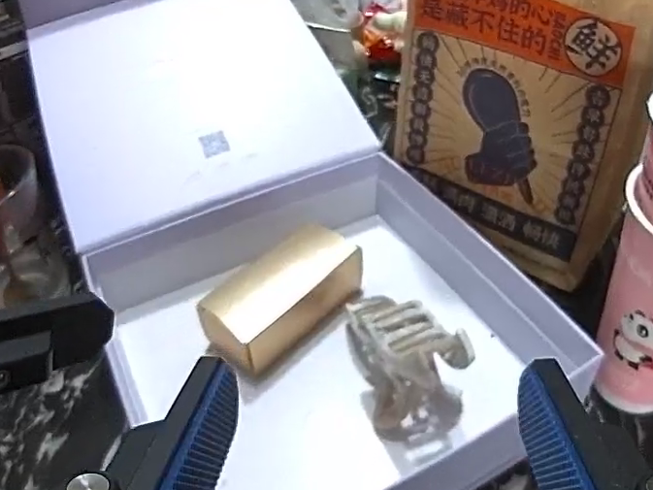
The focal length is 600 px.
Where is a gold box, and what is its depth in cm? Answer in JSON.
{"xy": [295, 285], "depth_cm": 34.6}
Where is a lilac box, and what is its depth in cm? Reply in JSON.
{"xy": [204, 128], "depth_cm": 40.2}
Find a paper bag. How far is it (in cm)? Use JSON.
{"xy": [533, 27], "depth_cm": 31.9}
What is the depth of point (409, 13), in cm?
35.9
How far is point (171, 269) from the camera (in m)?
0.38
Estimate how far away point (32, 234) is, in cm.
33.0
